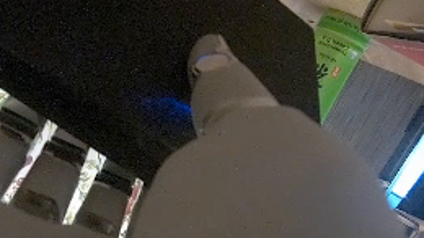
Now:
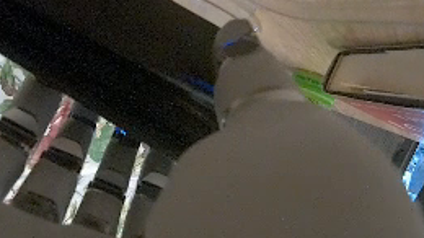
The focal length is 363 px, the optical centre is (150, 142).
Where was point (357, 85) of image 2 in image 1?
[405, 22]
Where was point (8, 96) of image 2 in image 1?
hidden
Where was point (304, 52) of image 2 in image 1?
out of view
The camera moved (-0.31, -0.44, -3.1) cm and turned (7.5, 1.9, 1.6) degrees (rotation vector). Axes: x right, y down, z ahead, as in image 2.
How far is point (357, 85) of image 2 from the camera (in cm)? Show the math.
Same point in image 1: (405, 22)
Lens distortion: small, but non-square pixels can throw off triangulation
Depth ≈ 29.7 cm
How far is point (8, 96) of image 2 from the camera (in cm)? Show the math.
Same point in image 1: hidden, so can't triangulate
Depth ≈ 56.0 cm
